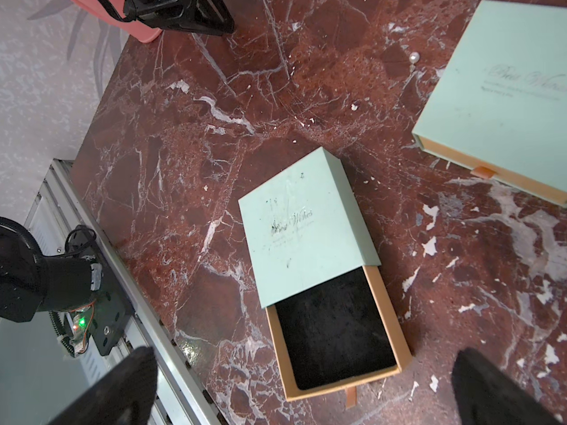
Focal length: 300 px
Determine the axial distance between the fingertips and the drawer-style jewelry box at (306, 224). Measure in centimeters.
13.1
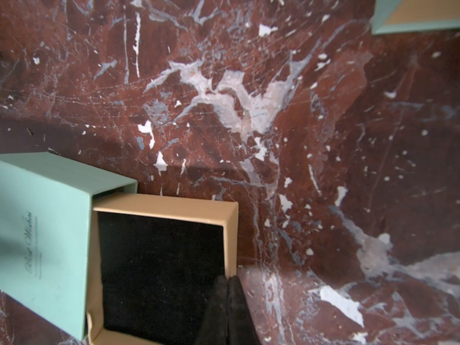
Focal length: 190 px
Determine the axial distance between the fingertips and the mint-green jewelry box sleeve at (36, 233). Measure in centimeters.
2.9
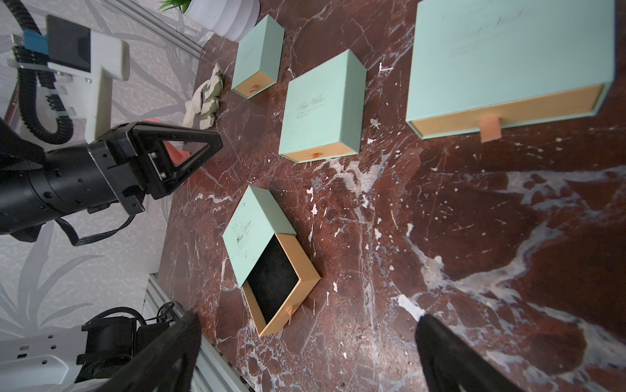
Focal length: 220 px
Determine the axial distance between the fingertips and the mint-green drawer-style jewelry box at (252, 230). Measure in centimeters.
17.0
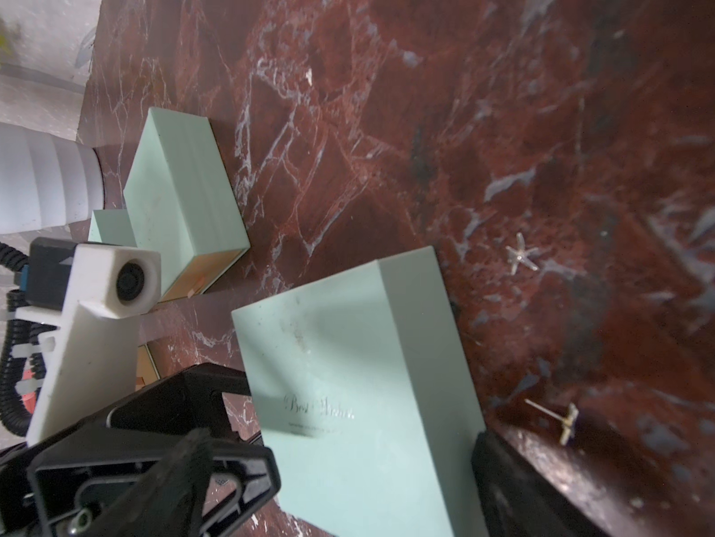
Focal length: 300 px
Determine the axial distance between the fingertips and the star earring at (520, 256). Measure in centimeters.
2.3
